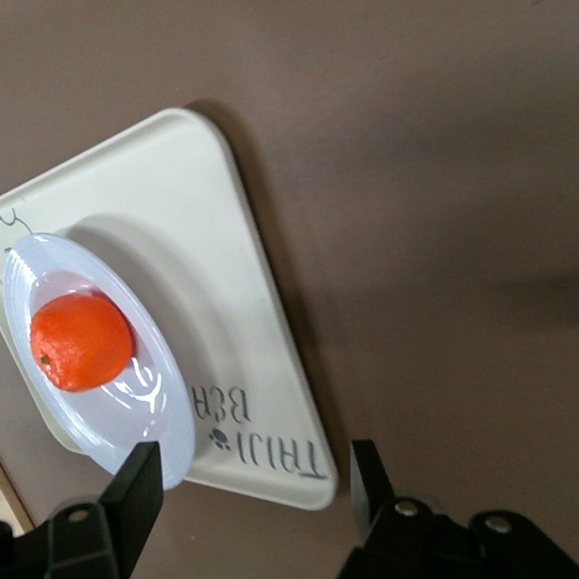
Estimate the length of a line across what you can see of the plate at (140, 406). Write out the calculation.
Actual size ≈ 22.8 cm
Edges: (19, 241), (179, 481)
Size in pixels = √((179 − 19)² + (481 − 241)²) = 288 px
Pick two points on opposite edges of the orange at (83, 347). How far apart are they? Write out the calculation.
Actual size ≈ 7.1 cm
Edges: (59, 297), (102, 384)
Size in pixels = √((102 − 59)² + (384 − 297)²) = 97 px
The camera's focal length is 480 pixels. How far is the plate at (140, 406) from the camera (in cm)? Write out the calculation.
Depth = focal length × actual size ÷ size in pixels = 480 × 22.8 ÷ 288 = 38.0 cm
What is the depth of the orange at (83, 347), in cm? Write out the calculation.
Depth = focal length × actual size ÷ size in pixels = 480 × 7.1 ÷ 97 = 35.1 cm
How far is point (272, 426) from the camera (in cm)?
32.5
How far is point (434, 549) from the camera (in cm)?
10.3
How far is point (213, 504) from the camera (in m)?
0.413
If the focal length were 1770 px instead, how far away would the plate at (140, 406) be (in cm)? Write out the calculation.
Depth = focal length × actual size ÷ size in pixels = 1770 × 22.8 ÷ 288 = 140.1 cm
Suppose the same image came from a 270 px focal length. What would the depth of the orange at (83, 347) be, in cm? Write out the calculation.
Depth = focal length × actual size ÷ size in pixels = 270 × 7.1 ÷ 97 = 19.8 cm
